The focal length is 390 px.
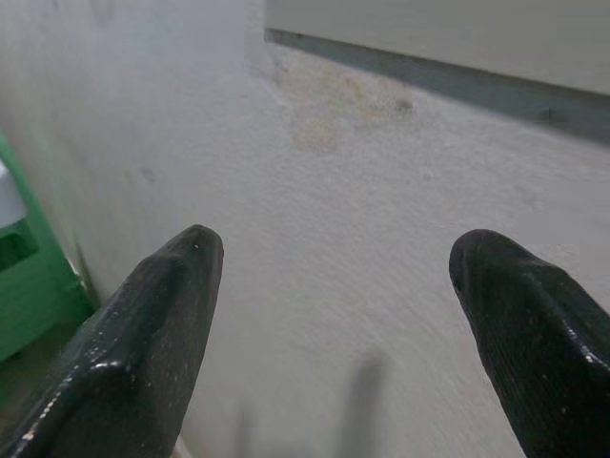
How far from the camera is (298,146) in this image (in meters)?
0.220

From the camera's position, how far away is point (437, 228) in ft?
0.540

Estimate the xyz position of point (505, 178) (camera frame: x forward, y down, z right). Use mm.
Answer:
(137, -16, 71)

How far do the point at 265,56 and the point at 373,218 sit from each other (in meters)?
0.112

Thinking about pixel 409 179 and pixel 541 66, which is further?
pixel 409 179

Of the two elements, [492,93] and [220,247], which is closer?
[220,247]

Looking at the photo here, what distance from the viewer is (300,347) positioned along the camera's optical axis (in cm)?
28.8

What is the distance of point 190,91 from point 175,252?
25.8cm

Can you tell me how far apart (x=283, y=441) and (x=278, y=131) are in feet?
1.009

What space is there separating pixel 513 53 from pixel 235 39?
0.553ft

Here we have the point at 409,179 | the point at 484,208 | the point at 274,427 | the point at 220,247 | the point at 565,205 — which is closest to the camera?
the point at 220,247

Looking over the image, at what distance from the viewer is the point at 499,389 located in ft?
0.262

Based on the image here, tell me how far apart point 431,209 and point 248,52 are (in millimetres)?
147

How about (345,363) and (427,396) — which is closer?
(427,396)

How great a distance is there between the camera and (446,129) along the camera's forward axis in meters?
0.148

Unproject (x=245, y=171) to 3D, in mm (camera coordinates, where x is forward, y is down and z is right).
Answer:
(274, -38, -42)

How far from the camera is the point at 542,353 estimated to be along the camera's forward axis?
66 mm

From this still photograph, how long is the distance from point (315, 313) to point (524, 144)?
0.170m

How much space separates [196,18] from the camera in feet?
0.867

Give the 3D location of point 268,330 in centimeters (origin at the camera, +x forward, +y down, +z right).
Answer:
(32.2, 8.8, -3.1)

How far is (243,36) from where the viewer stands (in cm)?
23.0

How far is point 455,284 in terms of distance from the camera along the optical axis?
10.3 cm

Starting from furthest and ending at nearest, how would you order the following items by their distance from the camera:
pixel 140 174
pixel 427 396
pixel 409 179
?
pixel 140 174 → pixel 427 396 → pixel 409 179
